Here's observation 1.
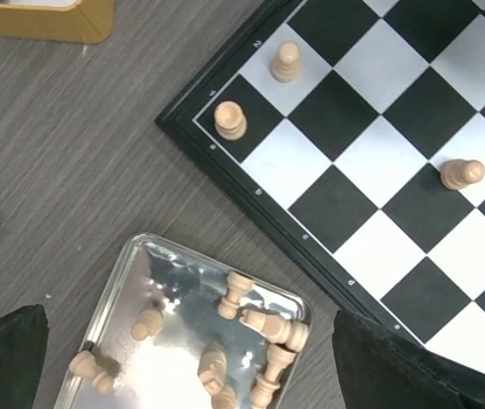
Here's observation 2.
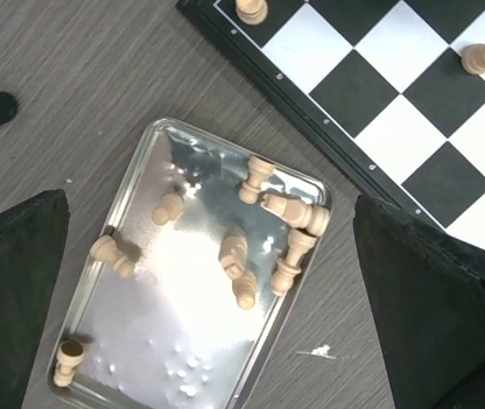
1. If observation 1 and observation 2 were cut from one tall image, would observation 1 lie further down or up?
Up.
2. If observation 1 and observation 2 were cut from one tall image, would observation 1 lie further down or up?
Up.
